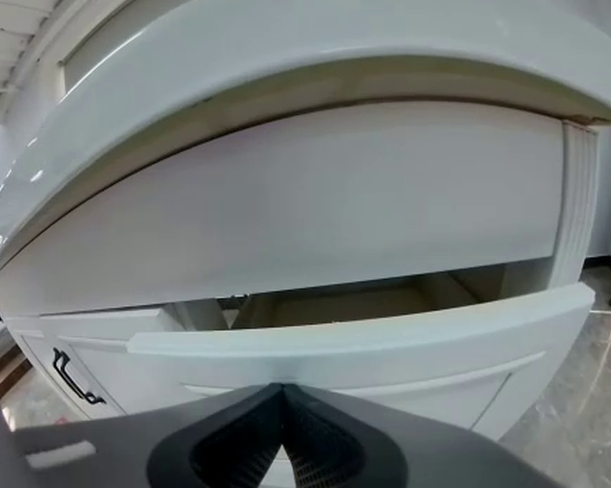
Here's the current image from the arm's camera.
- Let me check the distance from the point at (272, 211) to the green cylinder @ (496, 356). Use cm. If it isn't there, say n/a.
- n/a
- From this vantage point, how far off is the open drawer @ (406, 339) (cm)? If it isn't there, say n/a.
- 10 cm
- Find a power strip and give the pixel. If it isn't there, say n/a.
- n/a
